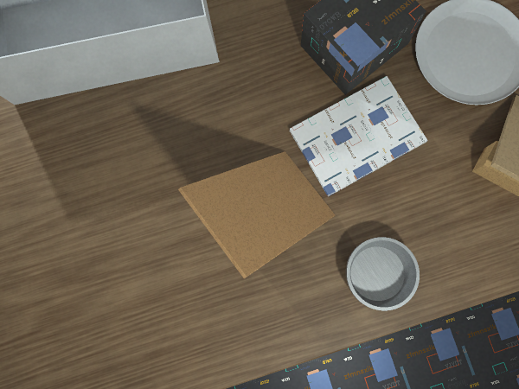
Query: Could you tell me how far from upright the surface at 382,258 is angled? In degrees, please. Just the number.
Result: 90
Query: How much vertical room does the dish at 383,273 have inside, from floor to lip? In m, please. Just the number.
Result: 0.036
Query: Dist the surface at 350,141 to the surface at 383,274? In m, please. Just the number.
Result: 0.208
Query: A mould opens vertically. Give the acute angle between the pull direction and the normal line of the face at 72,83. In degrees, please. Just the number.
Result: 90
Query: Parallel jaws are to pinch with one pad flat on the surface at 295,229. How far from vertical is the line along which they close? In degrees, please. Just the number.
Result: 49
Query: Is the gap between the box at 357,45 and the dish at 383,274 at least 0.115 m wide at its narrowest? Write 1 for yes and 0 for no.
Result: 1
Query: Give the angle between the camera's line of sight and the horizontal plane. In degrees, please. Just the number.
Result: 79
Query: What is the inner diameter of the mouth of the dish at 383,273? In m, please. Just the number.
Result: 0.094
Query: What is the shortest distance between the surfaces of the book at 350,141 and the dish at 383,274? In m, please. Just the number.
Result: 0.087
